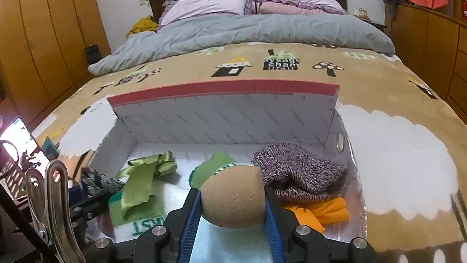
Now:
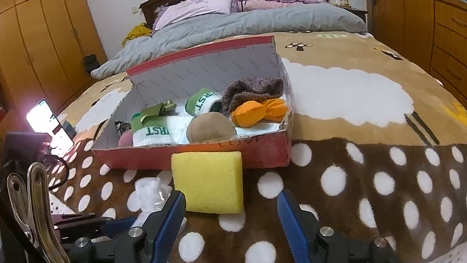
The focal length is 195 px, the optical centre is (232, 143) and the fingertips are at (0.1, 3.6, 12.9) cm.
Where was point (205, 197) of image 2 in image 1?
out of view
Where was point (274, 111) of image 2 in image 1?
[329, 219]
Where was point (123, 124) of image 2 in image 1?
[103, 183]
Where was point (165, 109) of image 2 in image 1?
[161, 173]
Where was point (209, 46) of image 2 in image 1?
[232, 83]
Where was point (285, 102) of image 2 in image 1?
[345, 203]
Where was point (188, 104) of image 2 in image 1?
[195, 178]
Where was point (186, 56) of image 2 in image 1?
[194, 92]
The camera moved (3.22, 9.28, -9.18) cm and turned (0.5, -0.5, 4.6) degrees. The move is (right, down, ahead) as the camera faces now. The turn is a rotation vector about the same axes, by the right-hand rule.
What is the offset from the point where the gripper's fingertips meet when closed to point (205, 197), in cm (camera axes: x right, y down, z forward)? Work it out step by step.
In image 1: out of view, so can't triangulate
Depth ≈ 16.6 cm
Right of the camera = (x − centre x) × depth ÷ focal length = (205 − 232) × 16.6 ÷ 195 = -2.3 cm
Down from the camera = (y − centre y) × depth ÷ focal length = (197 − 143) × 16.6 ÷ 195 = 4.6 cm
From the fingertips = (right, down, depth) − fingertips = (-2.3, 4.6, 16.6) − (0.1, 3.6, 12.9) = (-2.4, 1.0, 3.7) cm
Would closing now pinch that exact spot? no
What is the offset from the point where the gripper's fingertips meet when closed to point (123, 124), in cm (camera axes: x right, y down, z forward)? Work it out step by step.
In image 1: (103, 183)
Lens distortion: too large to triangulate
Depth ≈ 27.2 cm
Right of the camera ≈ -17.2 cm
Down from the camera ≈ -3.1 cm
From the fingertips = (right, down, depth) − fingertips = (-17.2, -3.1, 27.2) − (0.1, 3.6, 12.9) = (-17.3, -6.7, 14.3) cm
Would closing now pinch that exact spot? no
